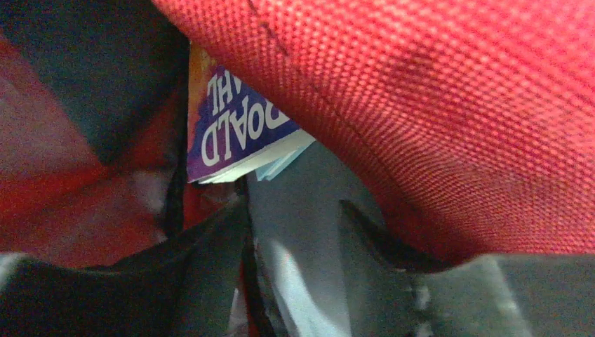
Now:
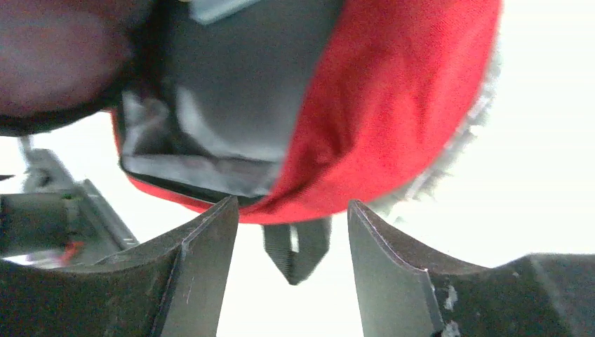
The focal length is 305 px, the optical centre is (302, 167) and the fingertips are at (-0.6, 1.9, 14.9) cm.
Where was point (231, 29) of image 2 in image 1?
[289, 177]
